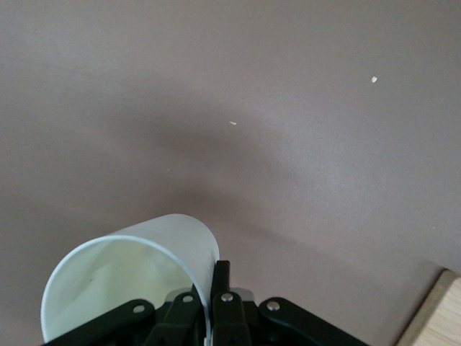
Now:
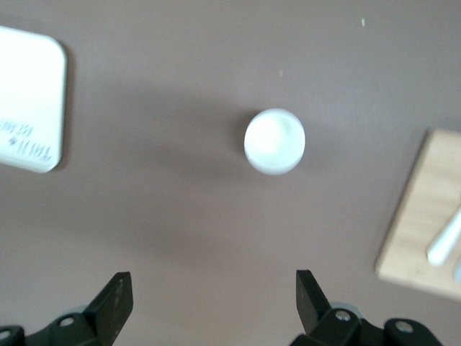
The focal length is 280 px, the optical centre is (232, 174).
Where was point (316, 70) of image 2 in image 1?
[287, 134]
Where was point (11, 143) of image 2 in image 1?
out of view
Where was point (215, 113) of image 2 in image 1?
[113, 161]
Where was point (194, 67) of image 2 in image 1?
[95, 79]
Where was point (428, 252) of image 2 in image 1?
out of view
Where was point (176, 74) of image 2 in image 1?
[64, 83]
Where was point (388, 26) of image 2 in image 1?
[410, 96]
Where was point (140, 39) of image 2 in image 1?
[16, 11]
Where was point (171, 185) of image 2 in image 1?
[17, 258]
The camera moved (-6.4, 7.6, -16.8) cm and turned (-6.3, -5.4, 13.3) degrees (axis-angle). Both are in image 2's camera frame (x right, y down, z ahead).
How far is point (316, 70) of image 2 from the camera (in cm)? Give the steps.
Same point in image 1: (287, 134)
Lens distortion: small
Without the rotation = (287, 134) rotated by (6.3, 5.4, -13.3) degrees = (302, 86)
Parallax in y = 86 − 70 = 16 px
Pixels from centre = 86 − 174 = -88 px
Depth = (focal length × move down − pixels from centre × move ahead) / parallax = (280 × 7.6 − (-88) × (-16.8)) / 16 = (2128 − 1478.4) / 16 = 649.6 / 16 = 40.6 cm
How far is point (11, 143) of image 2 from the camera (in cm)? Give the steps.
Same point in image 1: out of view, so can't triangulate
Estimated depth ≈ 49.2 cm
